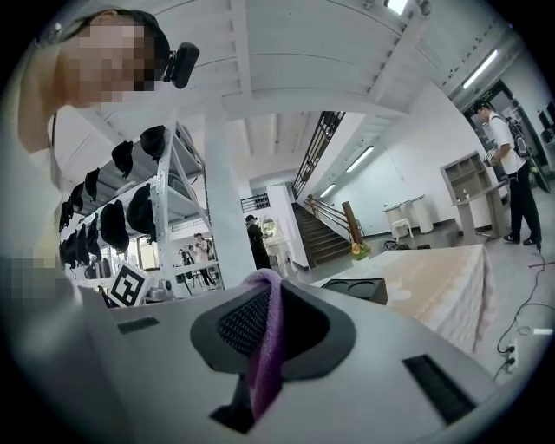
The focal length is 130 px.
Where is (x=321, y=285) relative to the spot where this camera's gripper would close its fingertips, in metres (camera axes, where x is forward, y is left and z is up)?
(0.505, -0.228, -0.288)

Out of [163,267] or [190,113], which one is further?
[190,113]

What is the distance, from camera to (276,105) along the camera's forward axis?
1354 mm

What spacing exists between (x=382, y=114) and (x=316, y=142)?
7.531 feet

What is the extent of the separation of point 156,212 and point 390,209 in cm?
382.2

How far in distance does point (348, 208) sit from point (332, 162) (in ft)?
4.268

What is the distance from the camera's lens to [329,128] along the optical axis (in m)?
3.188

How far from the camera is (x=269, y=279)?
103 mm

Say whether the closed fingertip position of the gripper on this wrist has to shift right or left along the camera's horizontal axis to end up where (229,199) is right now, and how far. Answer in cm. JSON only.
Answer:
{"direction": "left", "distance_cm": 35.9}

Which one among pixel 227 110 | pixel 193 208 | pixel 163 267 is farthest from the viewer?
pixel 227 110

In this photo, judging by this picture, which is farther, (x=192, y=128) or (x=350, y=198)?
(x=350, y=198)

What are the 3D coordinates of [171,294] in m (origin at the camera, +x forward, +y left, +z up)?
(0.372, 0.402, -0.283)

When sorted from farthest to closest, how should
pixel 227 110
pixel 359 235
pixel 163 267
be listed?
pixel 359 235, pixel 227 110, pixel 163 267

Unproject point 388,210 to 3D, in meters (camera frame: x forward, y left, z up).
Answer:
(2.613, -2.643, 0.215)

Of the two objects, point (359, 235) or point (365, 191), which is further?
point (365, 191)

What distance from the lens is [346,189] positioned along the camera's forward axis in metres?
4.622

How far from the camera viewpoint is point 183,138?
29.44 inches

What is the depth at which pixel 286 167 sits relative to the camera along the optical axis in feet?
23.278

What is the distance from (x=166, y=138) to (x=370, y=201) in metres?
4.702

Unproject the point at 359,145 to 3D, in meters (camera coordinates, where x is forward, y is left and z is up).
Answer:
(2.903, -2.169, 1.977)

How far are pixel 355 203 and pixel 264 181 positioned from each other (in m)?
4.624

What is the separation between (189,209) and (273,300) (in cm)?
106.2

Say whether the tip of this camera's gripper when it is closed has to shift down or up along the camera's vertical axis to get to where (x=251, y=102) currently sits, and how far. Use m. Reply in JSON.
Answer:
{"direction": "up", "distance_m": 1.441}

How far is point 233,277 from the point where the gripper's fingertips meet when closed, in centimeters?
85.9

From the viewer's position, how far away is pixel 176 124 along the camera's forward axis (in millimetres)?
606

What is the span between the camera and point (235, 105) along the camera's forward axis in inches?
47.82

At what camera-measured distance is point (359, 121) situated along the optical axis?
1878 mm
